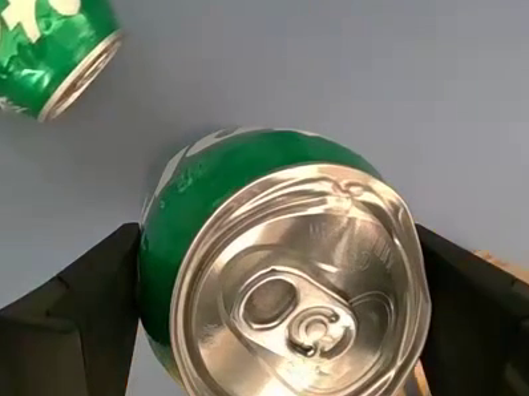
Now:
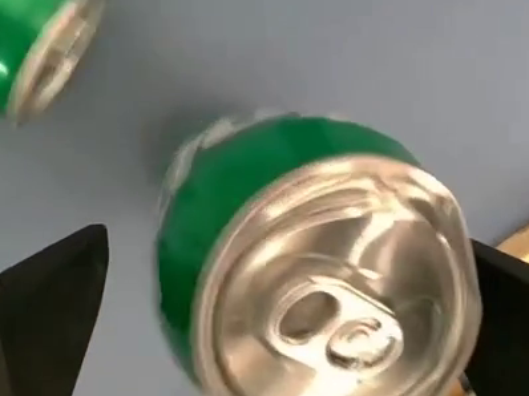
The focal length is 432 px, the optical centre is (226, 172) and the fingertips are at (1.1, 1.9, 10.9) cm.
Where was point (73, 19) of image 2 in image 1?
[99, 54]
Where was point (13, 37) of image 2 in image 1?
[59, 61]
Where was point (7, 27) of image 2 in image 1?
[56, 52]
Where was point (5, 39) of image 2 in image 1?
[53, 60]
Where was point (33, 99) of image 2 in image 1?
[58, 106]
